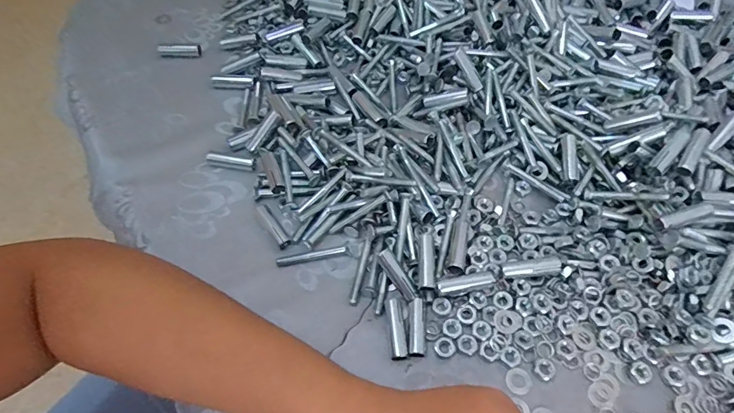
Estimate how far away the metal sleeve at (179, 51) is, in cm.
43.8
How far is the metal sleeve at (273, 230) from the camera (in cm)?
33.7
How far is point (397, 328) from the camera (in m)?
0.290
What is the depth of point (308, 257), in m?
0.322
